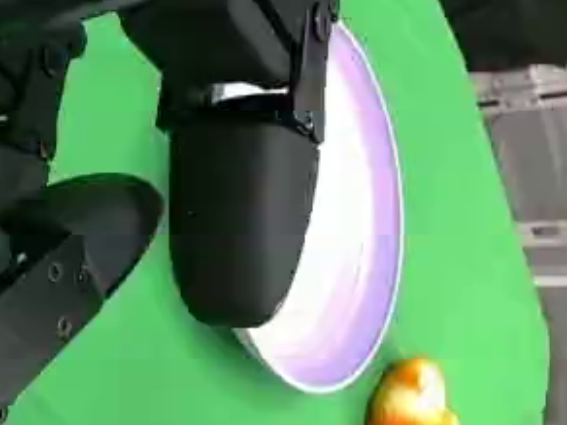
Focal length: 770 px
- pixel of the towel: not found
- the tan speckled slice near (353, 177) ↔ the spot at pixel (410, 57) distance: no tan speckled slice in this image
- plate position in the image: (377, 231)
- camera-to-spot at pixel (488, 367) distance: 684 mm
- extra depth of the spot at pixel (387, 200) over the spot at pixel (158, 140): 151 mm
